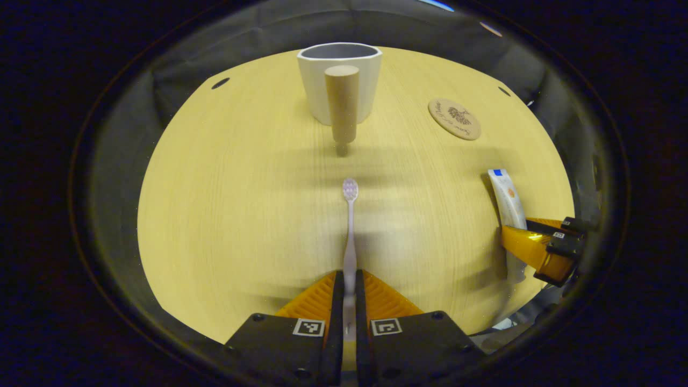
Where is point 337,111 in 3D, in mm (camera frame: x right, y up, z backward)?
(-5, 68, -105)

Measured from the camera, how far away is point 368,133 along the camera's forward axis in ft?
0.580

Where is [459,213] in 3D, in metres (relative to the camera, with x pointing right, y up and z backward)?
(0.120, -0.019, -0.150)

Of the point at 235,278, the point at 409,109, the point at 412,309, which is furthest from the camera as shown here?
the point at 409,109

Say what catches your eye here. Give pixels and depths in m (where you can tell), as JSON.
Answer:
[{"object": "round wooden table", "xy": [226, 215], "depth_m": 0.152}, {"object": "white cup", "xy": [315, 85]}, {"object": "pale toothbrush", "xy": [349, 225], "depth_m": 0.148}, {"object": "tube", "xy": [507, 202]}, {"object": "coaster", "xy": [453, 119], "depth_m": 0.183}]

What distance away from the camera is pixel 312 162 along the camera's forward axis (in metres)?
0.167

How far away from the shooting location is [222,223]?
5.87 inches

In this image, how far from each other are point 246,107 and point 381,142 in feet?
0.701

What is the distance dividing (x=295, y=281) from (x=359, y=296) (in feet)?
0.232

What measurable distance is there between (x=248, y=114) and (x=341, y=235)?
22.5 cm

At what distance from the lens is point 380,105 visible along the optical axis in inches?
7.52

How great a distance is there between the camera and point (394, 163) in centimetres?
16.6

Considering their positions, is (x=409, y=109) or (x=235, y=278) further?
(x=409, y=109)

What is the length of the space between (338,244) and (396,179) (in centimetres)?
8.8

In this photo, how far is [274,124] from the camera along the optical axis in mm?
183

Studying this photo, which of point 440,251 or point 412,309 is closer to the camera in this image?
point 412,309

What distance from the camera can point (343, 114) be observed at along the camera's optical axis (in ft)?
0.350

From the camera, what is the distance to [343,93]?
86mm
